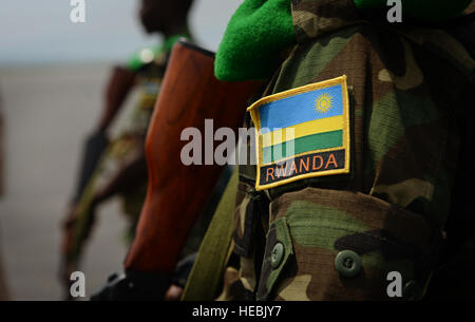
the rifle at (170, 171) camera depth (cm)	103
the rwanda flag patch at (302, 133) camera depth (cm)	75
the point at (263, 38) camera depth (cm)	78
